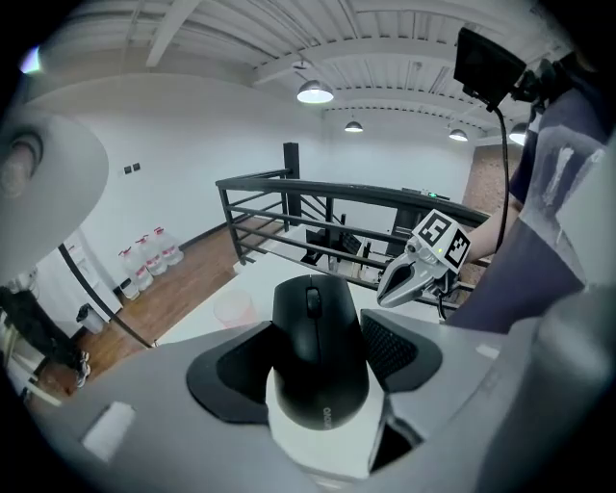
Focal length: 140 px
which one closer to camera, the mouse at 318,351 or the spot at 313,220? the mouse at 318,351
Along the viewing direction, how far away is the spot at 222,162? approximately 2.10 meters
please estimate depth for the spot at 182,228 approximately 1.80 meters
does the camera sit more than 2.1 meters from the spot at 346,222 yes
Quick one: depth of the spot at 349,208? approximately 4.94 meters
